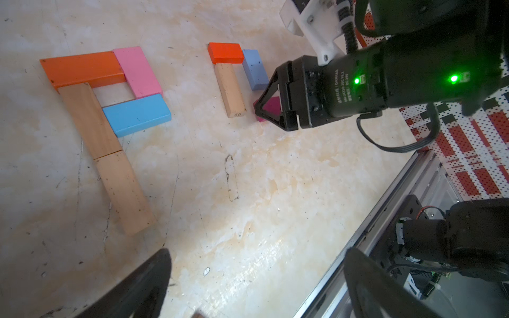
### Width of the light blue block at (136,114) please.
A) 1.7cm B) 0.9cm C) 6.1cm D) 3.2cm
D

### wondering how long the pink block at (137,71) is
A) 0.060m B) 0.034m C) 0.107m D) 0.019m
A

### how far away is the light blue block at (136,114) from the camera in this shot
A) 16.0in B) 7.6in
B

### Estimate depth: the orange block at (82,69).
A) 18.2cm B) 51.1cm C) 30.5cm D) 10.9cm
A

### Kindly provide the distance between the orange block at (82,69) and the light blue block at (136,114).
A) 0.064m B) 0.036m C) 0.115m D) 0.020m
A

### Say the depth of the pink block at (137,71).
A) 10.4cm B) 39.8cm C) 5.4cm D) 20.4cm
D

